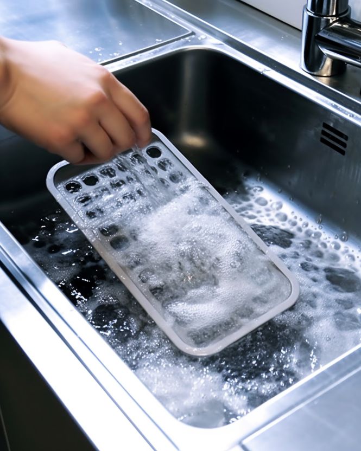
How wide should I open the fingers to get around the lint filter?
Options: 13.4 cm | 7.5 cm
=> 13.4 cm
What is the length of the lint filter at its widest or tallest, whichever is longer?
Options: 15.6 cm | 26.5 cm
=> 26.5 cm
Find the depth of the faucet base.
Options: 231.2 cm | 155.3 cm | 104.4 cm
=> 104.4 cm
